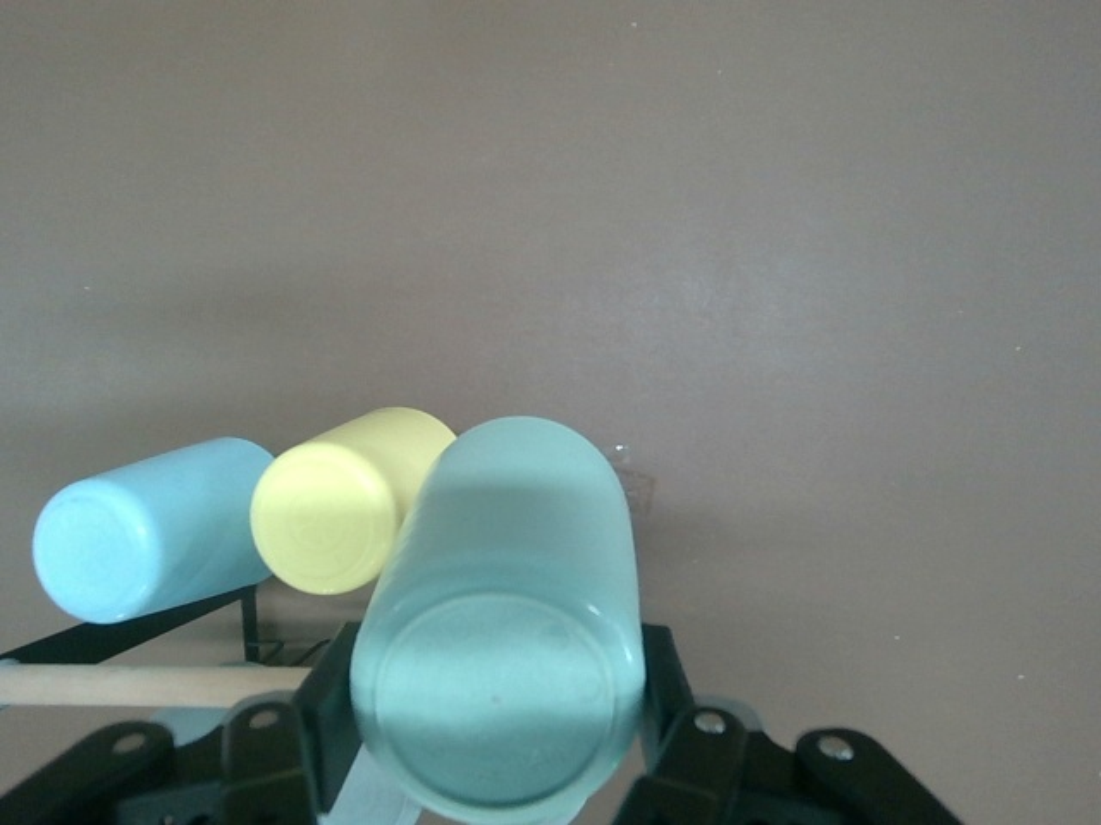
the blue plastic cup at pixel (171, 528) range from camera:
25.9 cm
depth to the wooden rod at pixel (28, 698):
23.8 cm
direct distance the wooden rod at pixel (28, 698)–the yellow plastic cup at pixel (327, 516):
12.8 cm
